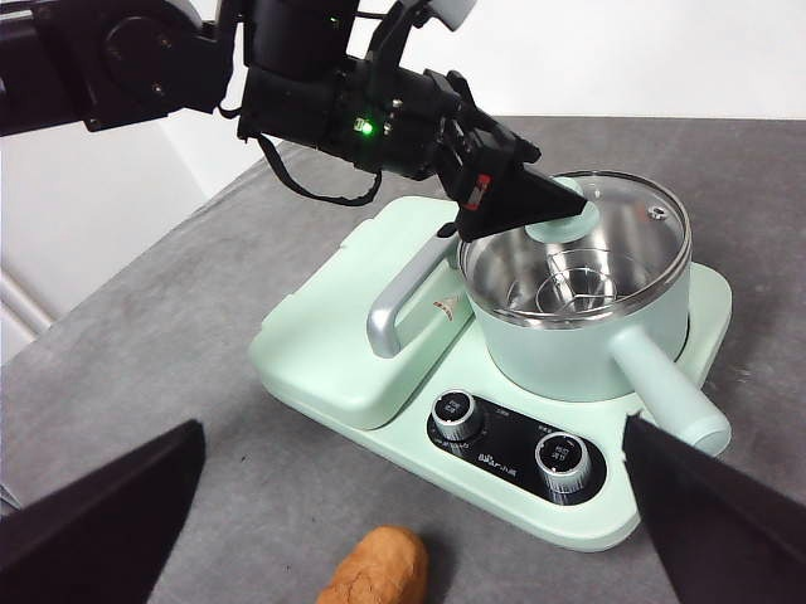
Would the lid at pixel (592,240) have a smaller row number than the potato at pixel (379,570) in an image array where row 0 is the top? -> yes
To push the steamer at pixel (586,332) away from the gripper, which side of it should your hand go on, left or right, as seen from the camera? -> left
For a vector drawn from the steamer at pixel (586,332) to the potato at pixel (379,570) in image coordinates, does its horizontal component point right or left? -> left
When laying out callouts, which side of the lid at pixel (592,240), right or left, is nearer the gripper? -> left
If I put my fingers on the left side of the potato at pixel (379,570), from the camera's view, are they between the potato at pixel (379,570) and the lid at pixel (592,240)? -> no
